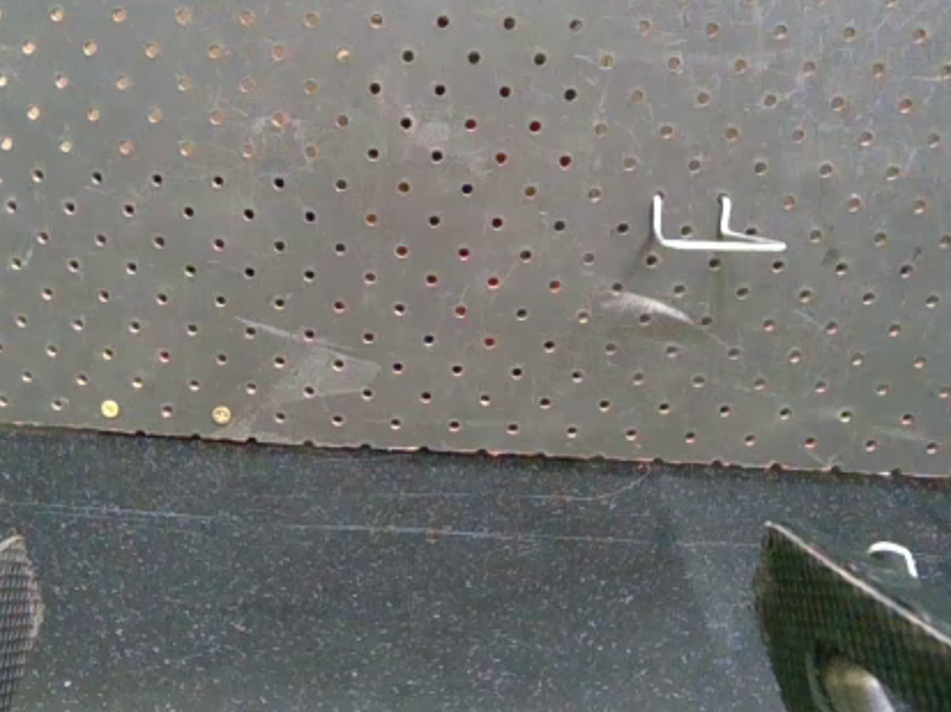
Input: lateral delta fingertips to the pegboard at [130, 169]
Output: From here, 119 mm left.
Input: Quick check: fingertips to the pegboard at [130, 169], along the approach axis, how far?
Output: 228 mm along the approach axis.
